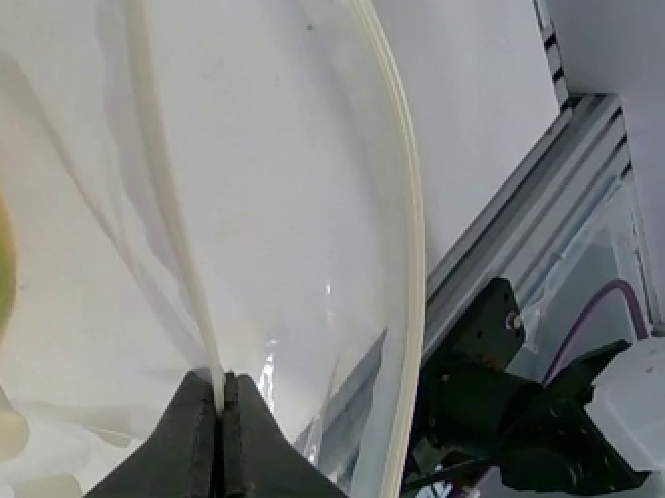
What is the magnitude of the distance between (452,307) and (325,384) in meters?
0.128

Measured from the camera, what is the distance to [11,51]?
0.325 metres

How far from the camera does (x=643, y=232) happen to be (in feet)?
2.607

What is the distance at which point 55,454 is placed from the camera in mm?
350

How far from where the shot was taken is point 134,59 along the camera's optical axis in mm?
370

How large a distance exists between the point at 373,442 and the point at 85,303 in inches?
9.73

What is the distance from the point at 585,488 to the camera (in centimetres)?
47.9

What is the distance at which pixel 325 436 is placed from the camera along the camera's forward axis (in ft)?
1.637

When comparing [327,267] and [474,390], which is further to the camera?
[474,390]

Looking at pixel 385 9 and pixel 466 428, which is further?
pixel 466 428

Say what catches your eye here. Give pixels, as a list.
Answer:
- dotted clear plastic zip-top bag (254,119)

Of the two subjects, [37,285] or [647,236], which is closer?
[37,285]

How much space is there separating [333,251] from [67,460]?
204 millimetres

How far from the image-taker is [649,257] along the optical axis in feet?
2.652

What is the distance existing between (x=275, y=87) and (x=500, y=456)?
277 millimetres

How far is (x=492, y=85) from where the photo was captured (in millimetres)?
578

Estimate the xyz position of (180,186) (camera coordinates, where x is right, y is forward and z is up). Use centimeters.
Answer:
(-7.7, 39.4, 3.1)

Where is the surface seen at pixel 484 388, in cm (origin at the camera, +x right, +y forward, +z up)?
(10.1, 54.1, -9.4)
